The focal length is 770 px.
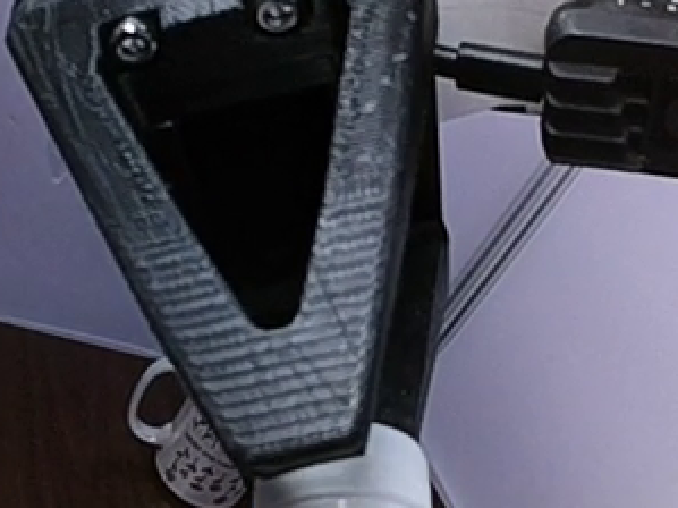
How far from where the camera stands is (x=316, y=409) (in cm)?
8.1

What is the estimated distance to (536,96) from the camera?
0.499ft

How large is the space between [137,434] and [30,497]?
116mm

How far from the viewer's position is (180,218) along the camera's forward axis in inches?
3.64

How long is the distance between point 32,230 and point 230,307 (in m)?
0.688

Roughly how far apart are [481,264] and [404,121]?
86.5cm

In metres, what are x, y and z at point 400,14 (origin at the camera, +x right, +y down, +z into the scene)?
(0.008, -0.033, 0.101)

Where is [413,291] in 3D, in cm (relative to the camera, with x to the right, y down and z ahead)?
(1.5, 0.8, 15.4)

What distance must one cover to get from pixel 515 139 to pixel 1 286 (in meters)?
0.586

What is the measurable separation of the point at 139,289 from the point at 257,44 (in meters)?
0.042

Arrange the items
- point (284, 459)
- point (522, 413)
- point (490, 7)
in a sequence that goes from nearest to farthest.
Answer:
1. point (284, 459)
2. point (490, 7)
3. point (522, 413)

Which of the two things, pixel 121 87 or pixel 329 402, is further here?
pixel 121 87

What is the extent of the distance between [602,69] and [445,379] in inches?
33.46

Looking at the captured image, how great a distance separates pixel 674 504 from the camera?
0.661 m

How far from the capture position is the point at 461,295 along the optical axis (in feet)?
3.140

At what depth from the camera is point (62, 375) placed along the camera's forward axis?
2.207ft

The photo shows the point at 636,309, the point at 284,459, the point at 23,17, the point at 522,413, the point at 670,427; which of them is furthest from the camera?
the point at 522,413

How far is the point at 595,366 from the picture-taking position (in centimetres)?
78.5

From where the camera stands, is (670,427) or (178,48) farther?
(670,427)

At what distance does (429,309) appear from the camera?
0.152 m

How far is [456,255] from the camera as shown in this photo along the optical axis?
93.7 cm

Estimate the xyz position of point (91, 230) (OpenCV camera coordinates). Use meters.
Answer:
(-0.246, -0.025, 0.741)

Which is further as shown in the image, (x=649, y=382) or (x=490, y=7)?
(x=649, y=382)
